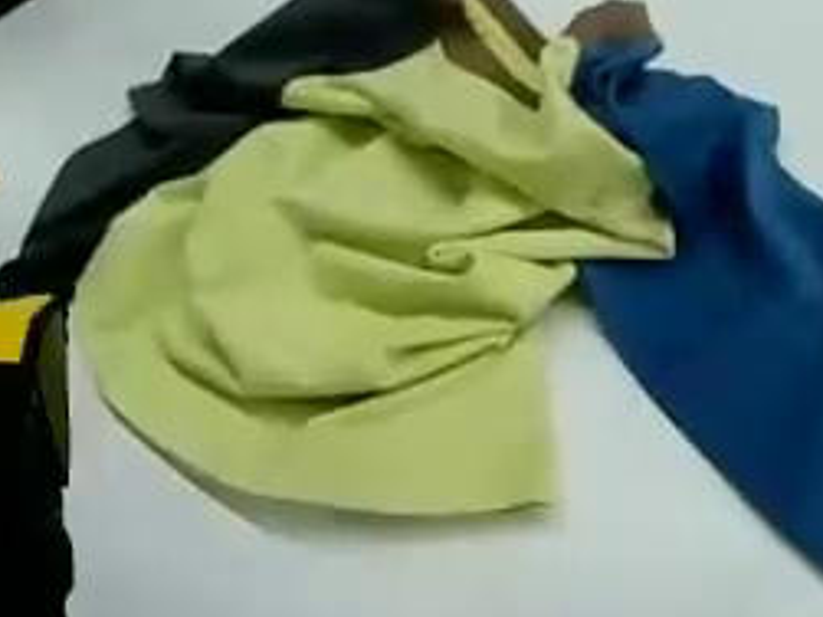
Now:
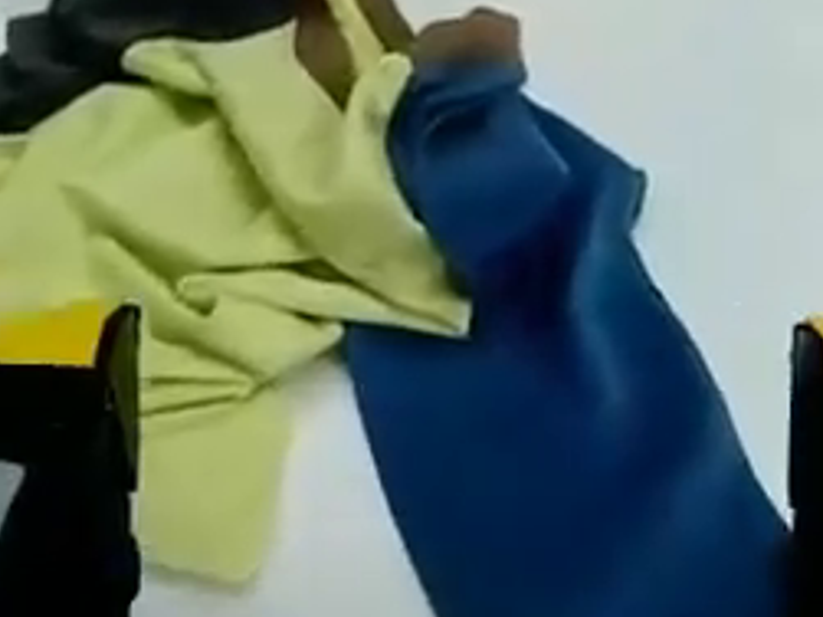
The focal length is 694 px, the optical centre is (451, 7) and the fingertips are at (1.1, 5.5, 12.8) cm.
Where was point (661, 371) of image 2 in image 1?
out of view
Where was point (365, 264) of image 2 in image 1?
[589, 204]
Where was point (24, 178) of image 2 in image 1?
[218, 210]
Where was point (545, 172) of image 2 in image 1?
[712, 105]
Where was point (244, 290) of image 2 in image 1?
[487, 248]
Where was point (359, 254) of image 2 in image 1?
[582, 196]
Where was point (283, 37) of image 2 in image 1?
[433, 54]
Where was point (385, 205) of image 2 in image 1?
[603, 146]
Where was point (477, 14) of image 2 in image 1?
[609, 3]
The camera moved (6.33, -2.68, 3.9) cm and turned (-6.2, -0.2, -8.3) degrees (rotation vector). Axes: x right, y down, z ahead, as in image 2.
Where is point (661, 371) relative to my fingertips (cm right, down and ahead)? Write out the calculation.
In image 1: out of view, so can't triangulate
Depth ≈ 17.7 cm
Right of the camera ≈ 6.1 cm
Down from the camera ≈ 10.7 cm
From the fingertips = (right, down, depth) - fingertips = (6.1, 10.7, 17.7) - (1.1, 5.5, 12.8) = (5.0, 5.2, 4.9) cm
Between the fingers? no
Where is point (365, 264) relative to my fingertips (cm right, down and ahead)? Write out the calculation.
In image 1: (589, 204)
Lens distortion: small
Without the rotation = (589, 204) rotated by (6.2, 0.2, 8.3) degrees = (564, 143)
Parallax in x = 564 - 365 = 199 px
Pixels from centre = 564 - 451 = 113 px
Depth = (focal length * move right - pixels from centre * move ahead) / parallax = (694 * 6.33 - 113 * 3.9) / 199 = (4393.02 - 440.7) / 199 = 3952.32 / 199 = 19.9 cm
Right of the camera ≈ -2.6 cm
Down from the camera ≈ 7.7 cm
From the fingertips = (right, down, depth) - fingertips = (-2.6, 7.7, 19.9) - (1.1, 5.5, 12.8) = (-3.7, 2.2, 7.1) cm
Between the fingers? no
